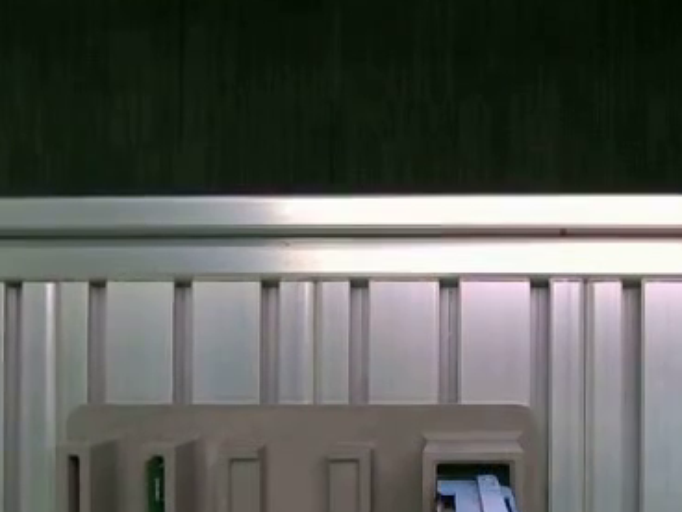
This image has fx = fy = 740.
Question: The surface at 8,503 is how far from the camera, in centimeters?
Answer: 34.2 centimeters

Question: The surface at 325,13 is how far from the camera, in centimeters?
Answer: 118.7 centimeters

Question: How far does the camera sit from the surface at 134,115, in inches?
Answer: 48.1 inches

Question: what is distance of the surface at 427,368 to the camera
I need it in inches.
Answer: 12.5 inches

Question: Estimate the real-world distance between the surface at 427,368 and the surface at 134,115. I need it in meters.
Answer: 1.005 meters

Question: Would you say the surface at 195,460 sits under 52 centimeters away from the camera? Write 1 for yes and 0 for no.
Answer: 1

